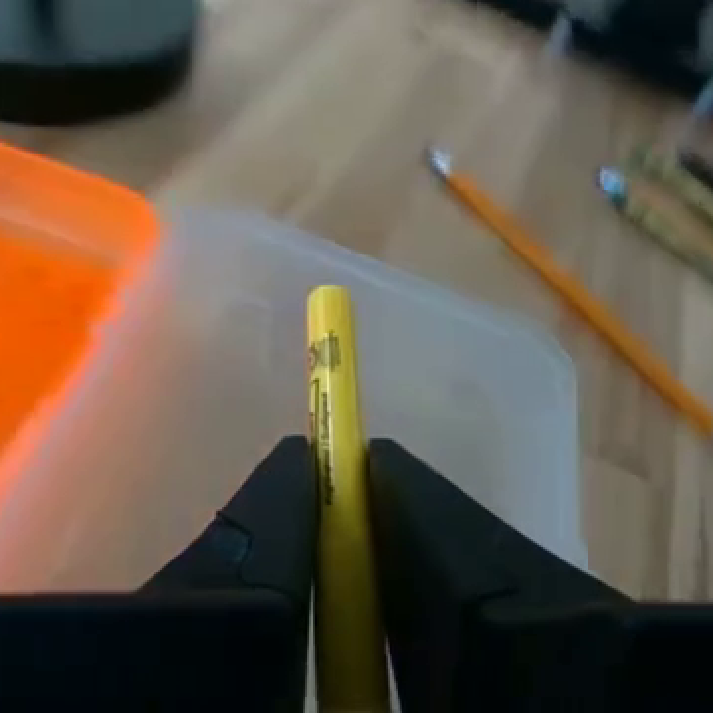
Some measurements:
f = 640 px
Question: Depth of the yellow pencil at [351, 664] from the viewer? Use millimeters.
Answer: Approx. 77 mm.

